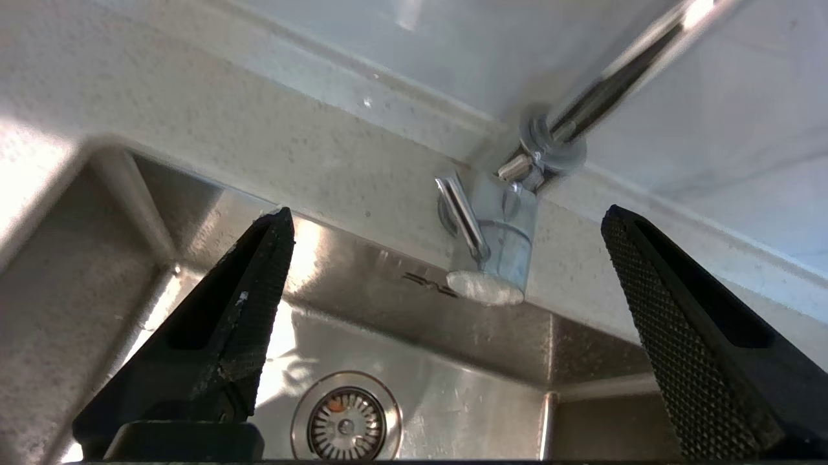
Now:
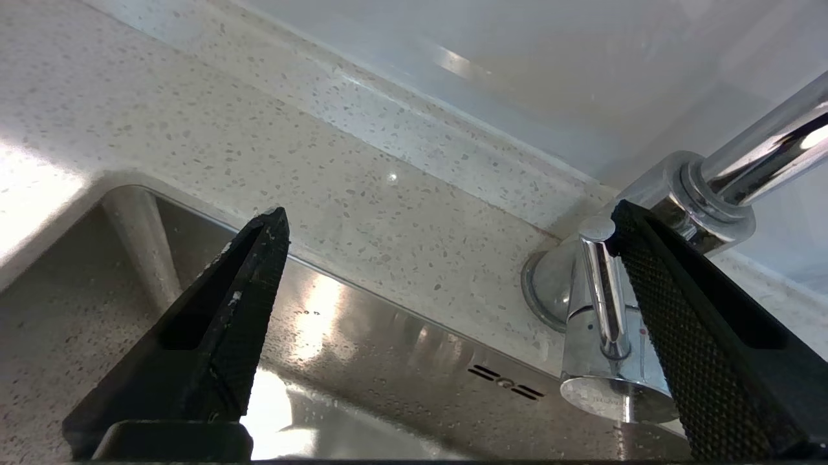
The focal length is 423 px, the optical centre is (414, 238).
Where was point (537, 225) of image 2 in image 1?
[455, 158]
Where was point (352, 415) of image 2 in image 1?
[324, 321]
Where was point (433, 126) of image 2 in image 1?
[358, 80]
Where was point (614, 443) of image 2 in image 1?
[524, 327]
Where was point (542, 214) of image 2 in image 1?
[455, 148]
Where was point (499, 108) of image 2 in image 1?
[410, 63]
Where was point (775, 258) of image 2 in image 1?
[646, 176]
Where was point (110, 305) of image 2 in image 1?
[109, 243]
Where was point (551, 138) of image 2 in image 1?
[456, 86]
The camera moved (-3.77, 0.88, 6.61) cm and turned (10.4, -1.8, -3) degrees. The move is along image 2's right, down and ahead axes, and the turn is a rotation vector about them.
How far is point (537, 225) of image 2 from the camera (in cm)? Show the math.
In image 1: (455, 158)
Lens distortion: small
Corrected for the turn = (455, 158) rotated by (-10.4, 1.8, 3) degrees = (470, 238)
Shift in x = 470 − 537 = -67 px
Pixels from centre = 470 − 414 = 56 px
Depth = (focal length × move right − pixels from centre × move ahead) ÷ shift = (423 × (-3.77) − 56 × 6.61) ÷ (-67) = (-1594.71 − 370.16) ÷ (-67) = -1964.87 ÷ (-67) = 29.3 cm
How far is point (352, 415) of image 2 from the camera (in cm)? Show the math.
In image 1: (324, 321)
Lens distortion: small
Corrected for the turn = (324, 321) rotated by (-10.4, 1.8, 3) degrees = (327, 399)
Shift in x = 327 − 352 = -25 px
Pixels from centre = 327 − 414 = -87 px
Depth = (focal length × move right − pixels from centre × move ahead) ÷ shift = (423 × (-3.77) − (-87) × 6.61) ÷ (-25) = (-1594.71 − (-575.07)) ÷ (-25) = -1019.64 ÷ (-25) = 40.8 cm
